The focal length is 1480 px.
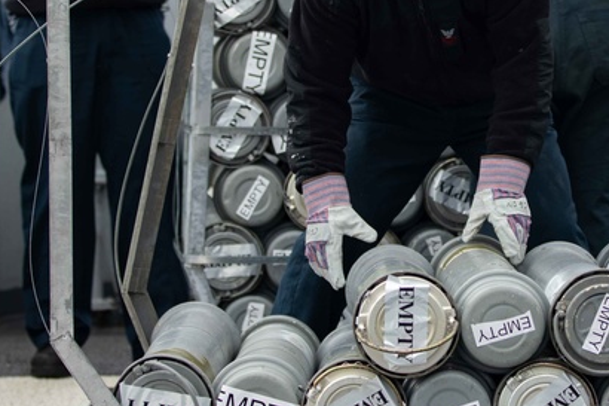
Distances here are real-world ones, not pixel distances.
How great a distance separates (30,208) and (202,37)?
3.31 feet

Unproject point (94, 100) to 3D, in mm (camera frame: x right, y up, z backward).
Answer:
(-808, 397, -5783)

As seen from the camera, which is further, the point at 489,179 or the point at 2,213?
the point at 2,213

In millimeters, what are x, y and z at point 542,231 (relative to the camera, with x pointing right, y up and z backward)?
(697, -84, -4293)

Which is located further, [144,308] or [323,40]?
[144,308]

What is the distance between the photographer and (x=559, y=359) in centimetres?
373

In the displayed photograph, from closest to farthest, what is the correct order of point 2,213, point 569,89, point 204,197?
point 569,89, point 204,197, point 2,213

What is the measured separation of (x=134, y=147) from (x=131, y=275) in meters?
0.83

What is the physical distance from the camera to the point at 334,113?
4141 millimetres

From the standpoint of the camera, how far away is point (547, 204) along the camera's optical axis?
4273 millimetres

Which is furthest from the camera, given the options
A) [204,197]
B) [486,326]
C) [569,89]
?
[204,197]

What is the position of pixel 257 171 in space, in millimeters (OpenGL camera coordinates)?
(-177, 120, -5688)

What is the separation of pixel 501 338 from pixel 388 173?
2.82ft

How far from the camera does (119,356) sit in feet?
20.9

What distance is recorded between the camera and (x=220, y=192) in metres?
5.72

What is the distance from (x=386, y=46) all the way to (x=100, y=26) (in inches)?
74.8

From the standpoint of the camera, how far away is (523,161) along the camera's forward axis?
4.02 metres

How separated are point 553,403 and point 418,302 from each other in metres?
0.43

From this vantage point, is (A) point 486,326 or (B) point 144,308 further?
(B) point 144,308

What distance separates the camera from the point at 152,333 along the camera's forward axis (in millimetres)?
4909

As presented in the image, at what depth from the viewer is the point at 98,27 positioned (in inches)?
226

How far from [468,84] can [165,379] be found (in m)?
1.24

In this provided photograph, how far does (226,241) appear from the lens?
570 centimetres
